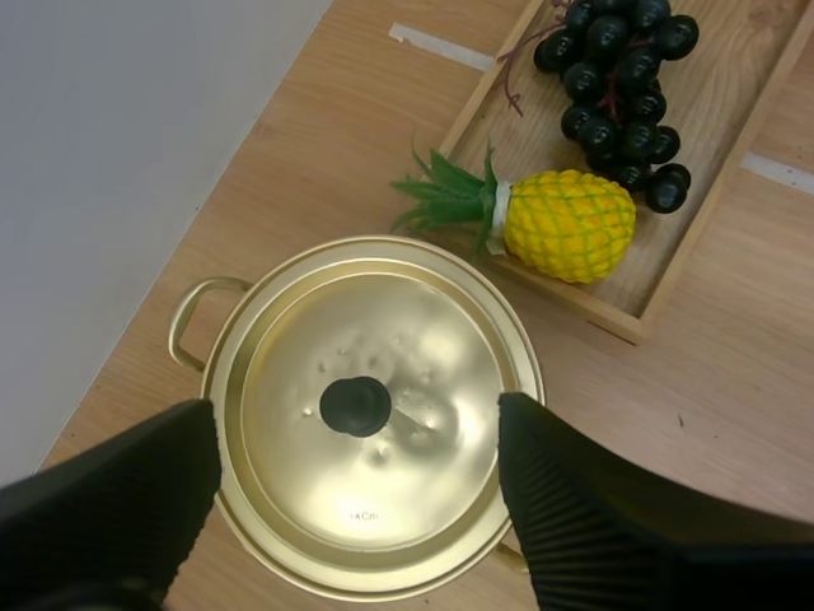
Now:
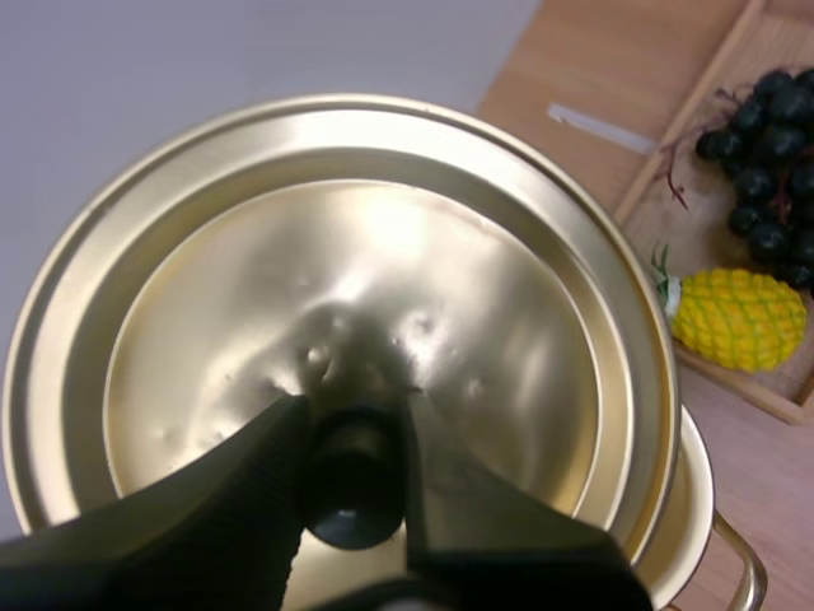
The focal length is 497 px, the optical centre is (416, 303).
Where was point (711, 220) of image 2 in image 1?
[551, 134]
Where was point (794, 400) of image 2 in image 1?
[635, 314]
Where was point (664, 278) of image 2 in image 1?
[491, 180]
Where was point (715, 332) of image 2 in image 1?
[543, 233]
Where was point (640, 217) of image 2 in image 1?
[481, 134]
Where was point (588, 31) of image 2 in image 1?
out of view
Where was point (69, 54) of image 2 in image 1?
out of view
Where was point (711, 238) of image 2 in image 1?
[550, 151]
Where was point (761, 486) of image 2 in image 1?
[607, 413]
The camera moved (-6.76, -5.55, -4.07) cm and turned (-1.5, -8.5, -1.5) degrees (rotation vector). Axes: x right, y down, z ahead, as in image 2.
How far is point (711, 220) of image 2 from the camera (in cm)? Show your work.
In image 1: (551, 134)
Lens distortion: small
With the camera's turn undone = (551, 134) rotated by (1.5, 8.5, 1.5) degrees = (641, 114)
Shift in y = 114 - 220 = -106 px
Pixels from centre = 114 - 303 = -189 px
Depth = (focal length * move down - pixels from centre * move ahead) / shift = (497 * (-5.55) - (-189) * (-4.07)) / (-106) = (-2758.35 - 769.23) / (-106) = -3527.58 / (-106) = 33.3 cm
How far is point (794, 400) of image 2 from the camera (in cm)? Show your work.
In image 1: (635, 314)
Lens distortion: small
With the camera's turn undone = (635, 314) rotated by (1.5, 8.5, 1.5) degrees = (730, 309)
Shift in y = 309 - 400 = -91 px
Pixels from centre = 309 - 303 = 6 px
Depth = (focal length * move down - pixels from centre * move ahead) / shift = (497 * (-5.55) - 6 * (-4.07)) / (-91) = (-2758.35 - (-24.42)) / (-91) = -2733.93 / (-91) = 30.0 cm
